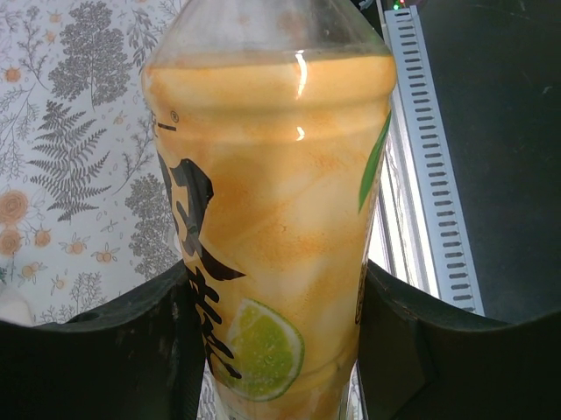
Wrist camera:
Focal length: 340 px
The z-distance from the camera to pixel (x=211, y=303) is 8.9 centimeters.
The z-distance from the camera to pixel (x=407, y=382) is 7.9 centimeters.
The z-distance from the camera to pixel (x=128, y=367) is 6.7 centimeters.
